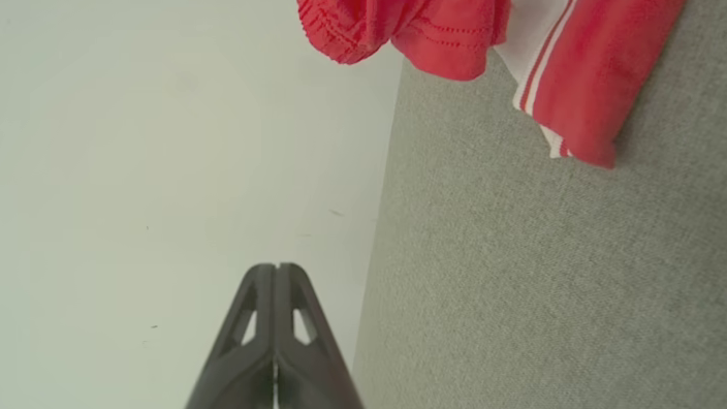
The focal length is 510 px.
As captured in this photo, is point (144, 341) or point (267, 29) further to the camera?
point (144, 341)

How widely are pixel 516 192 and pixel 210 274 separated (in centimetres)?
49.8

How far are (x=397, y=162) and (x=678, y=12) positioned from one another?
0.235m

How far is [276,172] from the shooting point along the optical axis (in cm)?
58.5

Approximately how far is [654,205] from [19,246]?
2.126ft

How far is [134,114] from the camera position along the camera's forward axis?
0.524 meters

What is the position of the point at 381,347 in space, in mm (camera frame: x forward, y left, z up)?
(381, -13, -107)

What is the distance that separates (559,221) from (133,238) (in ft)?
1.740

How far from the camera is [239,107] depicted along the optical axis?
544 mm

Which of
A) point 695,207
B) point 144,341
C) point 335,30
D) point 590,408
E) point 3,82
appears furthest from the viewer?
point 144,341

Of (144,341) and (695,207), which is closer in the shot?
(695,207)

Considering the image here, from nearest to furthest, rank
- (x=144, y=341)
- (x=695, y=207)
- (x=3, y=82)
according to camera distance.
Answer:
(x=695, y=207), (x=3, y=82), (x=144, y=341)

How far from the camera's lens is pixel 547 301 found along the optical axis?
193 millimetres

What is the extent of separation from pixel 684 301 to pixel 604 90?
6.0cm

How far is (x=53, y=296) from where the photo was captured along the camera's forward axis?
0.600m

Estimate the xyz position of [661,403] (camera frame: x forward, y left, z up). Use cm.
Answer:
(14.8, -8.2, -5.5)

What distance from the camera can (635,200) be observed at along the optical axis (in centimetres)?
15.8

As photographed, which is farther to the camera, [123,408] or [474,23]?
[123,408]

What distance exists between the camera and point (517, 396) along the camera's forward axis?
0.684ft

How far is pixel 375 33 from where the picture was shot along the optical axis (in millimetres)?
201

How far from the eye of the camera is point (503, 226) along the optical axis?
0.730ft

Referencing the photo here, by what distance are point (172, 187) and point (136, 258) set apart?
111mm

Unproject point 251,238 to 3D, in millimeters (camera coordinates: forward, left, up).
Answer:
(617, 139, -42)
